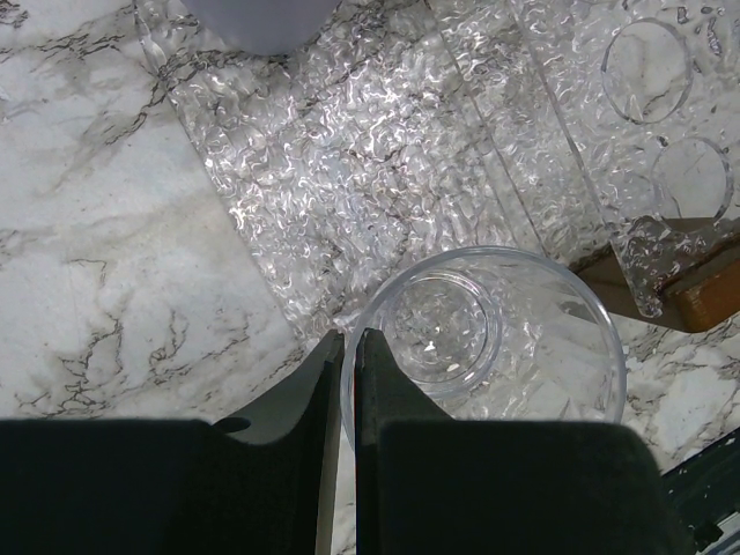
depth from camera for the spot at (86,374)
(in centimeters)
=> approximately 20 centimeters
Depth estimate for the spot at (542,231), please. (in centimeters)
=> approximately 23 centimeters
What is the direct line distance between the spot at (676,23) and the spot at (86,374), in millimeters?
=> approximately 279 millimeters
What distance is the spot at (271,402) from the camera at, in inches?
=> approximately 3 inches
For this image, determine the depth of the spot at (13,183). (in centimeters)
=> approximately 19 centimeters
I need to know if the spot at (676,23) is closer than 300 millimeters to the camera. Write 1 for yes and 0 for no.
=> 1
